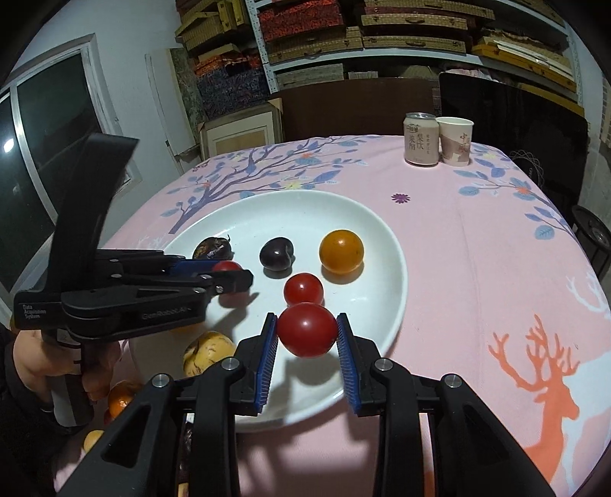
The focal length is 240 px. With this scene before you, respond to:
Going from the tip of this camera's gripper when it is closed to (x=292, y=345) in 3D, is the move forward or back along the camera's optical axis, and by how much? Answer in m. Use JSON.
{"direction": "back", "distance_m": 0.021}

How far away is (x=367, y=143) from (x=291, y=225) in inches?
12.94

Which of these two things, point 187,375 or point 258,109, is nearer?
point 187,375

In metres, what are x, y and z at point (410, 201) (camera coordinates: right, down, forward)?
(0.136, -0.078, 0.282)

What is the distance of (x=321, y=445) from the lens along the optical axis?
0.114m

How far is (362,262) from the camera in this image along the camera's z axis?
0.677ft

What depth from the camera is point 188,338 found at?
18.2 centimetres

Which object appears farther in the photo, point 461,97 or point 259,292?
point 461,97

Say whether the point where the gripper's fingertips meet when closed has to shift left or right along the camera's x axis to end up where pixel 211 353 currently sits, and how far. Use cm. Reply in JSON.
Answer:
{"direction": "left", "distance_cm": 6.0}

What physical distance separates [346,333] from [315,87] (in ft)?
4.381

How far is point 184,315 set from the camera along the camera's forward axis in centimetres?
11.3

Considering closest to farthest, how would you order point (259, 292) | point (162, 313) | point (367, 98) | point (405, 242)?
1. point (162, 313)
2. point (259, 292)
3. point (405, 242)
4. point (367, 98)

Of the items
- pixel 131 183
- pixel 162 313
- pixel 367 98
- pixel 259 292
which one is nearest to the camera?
pixel 162 313

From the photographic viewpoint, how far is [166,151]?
1.229 meters

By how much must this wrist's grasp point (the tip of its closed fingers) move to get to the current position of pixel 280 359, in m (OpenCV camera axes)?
(-0.021, 0.035, 0.031)

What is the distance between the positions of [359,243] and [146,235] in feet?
1.266

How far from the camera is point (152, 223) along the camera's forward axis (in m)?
0.391

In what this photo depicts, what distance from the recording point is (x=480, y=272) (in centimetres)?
17.8

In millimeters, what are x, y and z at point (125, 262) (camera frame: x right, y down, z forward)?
(-139, 2, 141)

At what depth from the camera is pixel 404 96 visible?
2.931 ft

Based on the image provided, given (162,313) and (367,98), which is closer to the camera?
(162,313)

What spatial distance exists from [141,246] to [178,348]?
26.3 cm

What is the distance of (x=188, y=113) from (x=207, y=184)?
1335 mm

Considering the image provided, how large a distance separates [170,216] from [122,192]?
108.4cm

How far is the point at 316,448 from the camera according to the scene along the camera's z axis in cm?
11.3

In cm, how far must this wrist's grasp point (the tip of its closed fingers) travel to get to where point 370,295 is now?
6.9

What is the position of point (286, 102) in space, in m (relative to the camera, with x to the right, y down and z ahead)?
(-0.115, -0.900, 1.117)
